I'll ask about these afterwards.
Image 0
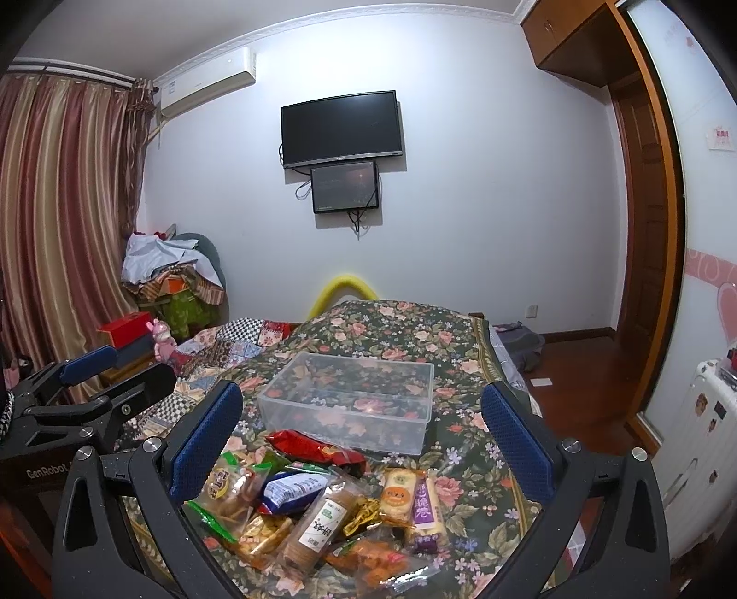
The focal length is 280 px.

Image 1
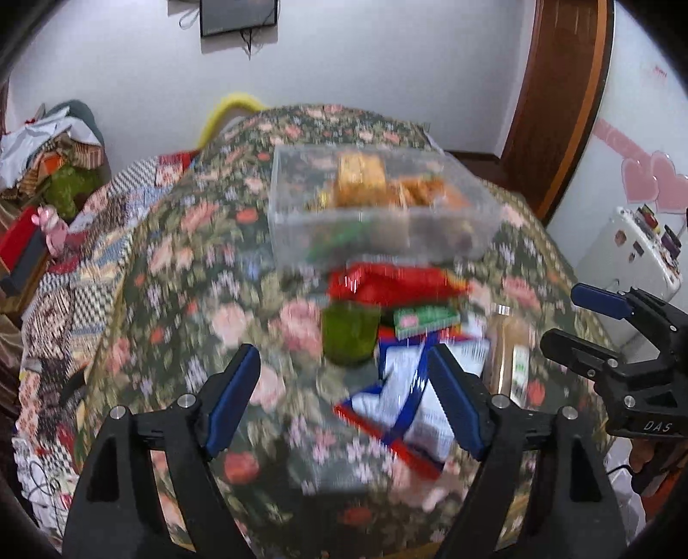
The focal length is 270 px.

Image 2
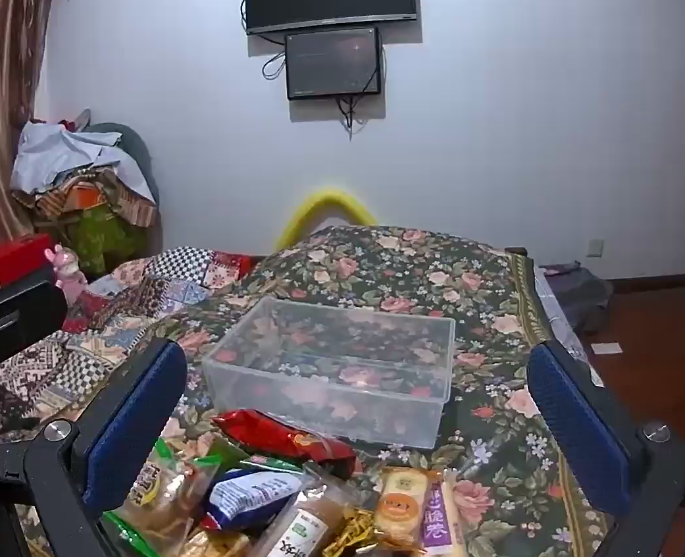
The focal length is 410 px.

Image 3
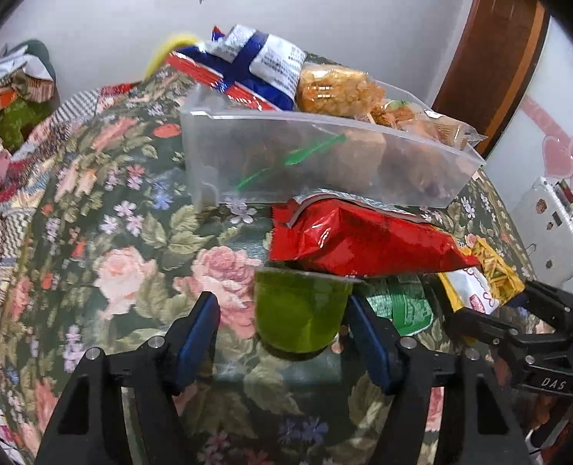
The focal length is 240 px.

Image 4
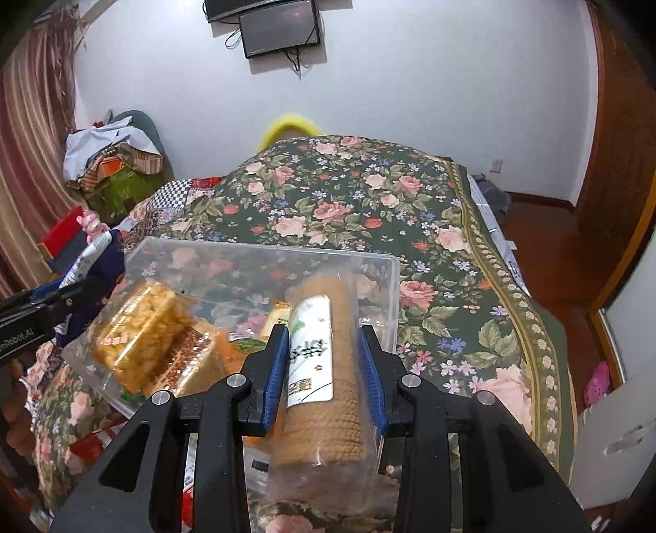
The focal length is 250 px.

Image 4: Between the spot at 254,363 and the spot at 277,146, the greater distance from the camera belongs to the spot at 277,146.
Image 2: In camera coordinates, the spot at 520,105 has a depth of 1.5 m.
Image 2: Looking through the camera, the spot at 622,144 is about 1.5 m away.
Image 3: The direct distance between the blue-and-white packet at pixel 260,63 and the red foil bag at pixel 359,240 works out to 0.1 m.
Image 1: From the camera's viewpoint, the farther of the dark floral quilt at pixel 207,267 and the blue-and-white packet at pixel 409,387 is the dark floral quilt.
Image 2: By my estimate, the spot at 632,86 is 1.3 m from the camera.
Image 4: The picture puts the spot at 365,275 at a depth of 0.2 m.
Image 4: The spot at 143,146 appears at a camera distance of 1.1 m.
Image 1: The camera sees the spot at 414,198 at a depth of 0.3 m.
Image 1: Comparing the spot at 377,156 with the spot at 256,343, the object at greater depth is the spot at 377,156.
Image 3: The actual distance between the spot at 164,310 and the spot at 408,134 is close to 0.2 m.
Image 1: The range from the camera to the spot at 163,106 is 1.0 m.
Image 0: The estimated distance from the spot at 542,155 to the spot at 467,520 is 2.0 m.
